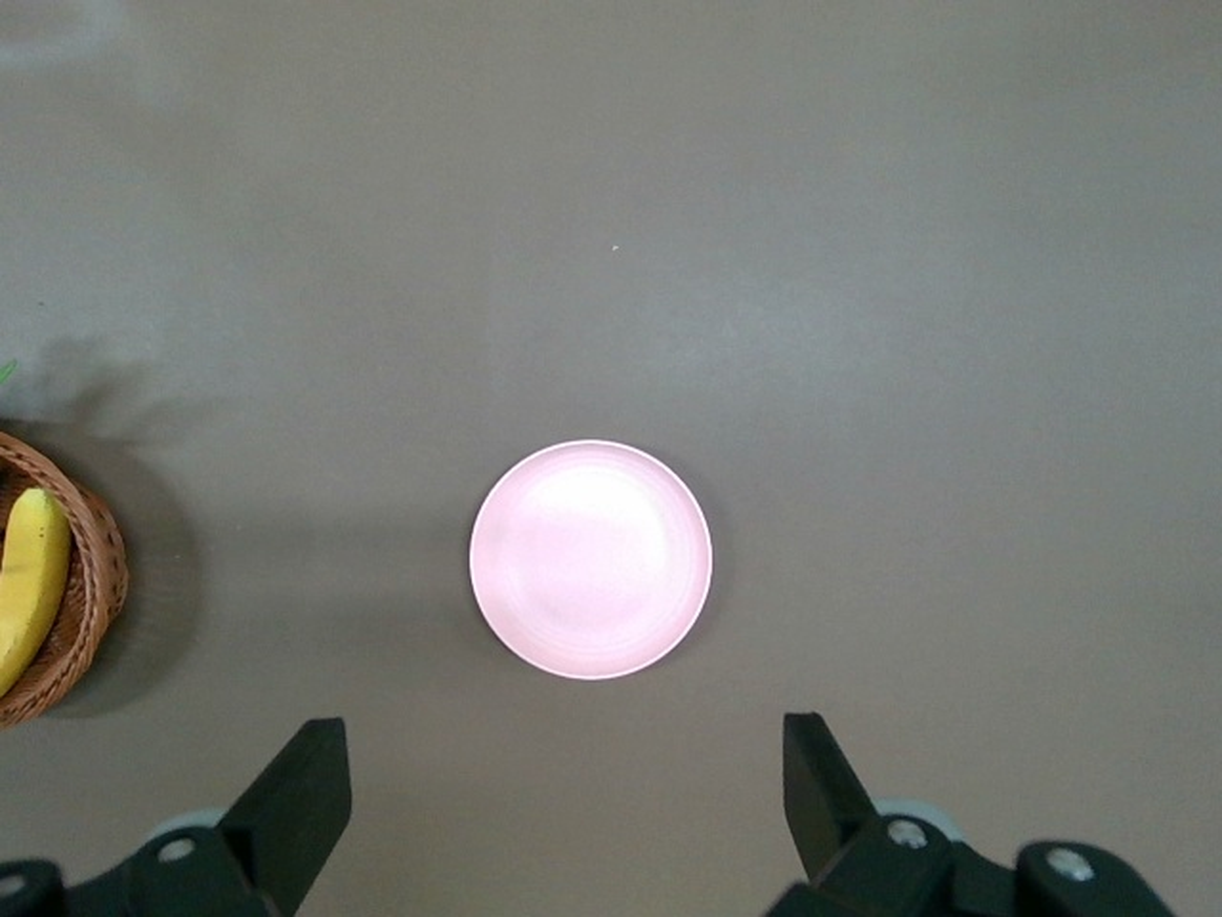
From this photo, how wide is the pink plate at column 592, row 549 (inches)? Maybe 7.7 inches.
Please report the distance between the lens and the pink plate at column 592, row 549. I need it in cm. The depth is 61.6 centimetres.
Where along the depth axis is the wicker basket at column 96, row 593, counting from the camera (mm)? It's roughly 558 millimetres from the lens.
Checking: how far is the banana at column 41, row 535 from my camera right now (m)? About 0.563 metres.
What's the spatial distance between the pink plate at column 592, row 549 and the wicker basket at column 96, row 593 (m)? ~0.383 metres
